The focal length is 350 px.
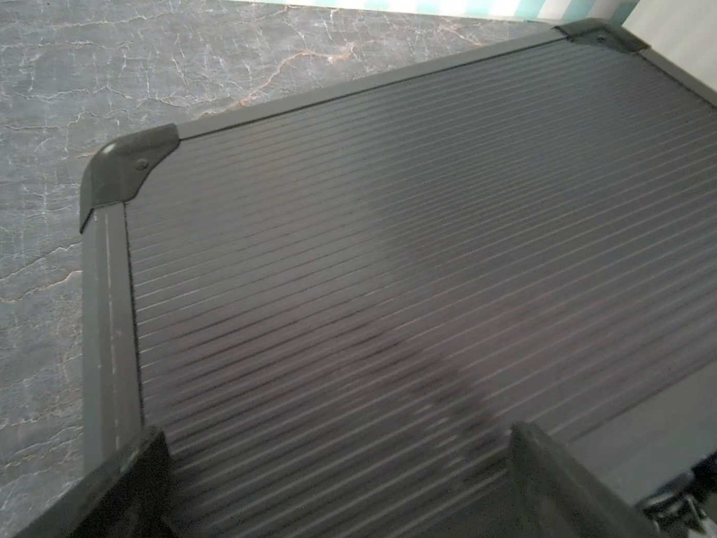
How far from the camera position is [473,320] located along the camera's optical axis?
4.93 inches

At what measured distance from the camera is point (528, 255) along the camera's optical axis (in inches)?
5.51

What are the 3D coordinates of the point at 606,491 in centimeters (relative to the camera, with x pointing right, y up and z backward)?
(4.9, -4.1, -7.4)

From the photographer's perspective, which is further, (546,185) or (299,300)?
(546,185)

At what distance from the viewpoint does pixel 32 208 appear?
0.240m

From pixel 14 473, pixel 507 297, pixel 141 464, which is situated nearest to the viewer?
pixel 141 464

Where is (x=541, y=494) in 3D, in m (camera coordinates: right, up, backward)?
(0.042, -0.049, -0.086)

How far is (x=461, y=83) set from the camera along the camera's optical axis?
0.610 feet

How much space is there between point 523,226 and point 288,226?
0.315 ft

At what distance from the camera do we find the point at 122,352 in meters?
0.110

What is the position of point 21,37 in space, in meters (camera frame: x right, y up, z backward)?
(-0.311, 0.200, -0.291)

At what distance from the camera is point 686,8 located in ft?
0.913

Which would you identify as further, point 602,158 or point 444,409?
point 602,158

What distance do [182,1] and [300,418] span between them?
404 millimetres

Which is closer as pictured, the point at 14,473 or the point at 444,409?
the point at 444,409

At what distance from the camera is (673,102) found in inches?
7.72

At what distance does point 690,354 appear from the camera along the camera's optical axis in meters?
0.126

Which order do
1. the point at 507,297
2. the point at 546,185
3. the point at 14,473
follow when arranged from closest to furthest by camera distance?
1. the point at 507,297
2. the point at 546,185
3. the point at 14,473

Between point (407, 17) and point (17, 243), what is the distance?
396 mm

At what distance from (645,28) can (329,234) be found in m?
0.362

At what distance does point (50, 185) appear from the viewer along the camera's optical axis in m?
0.248

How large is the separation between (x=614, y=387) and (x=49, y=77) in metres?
0.434

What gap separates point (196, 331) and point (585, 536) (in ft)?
0.366
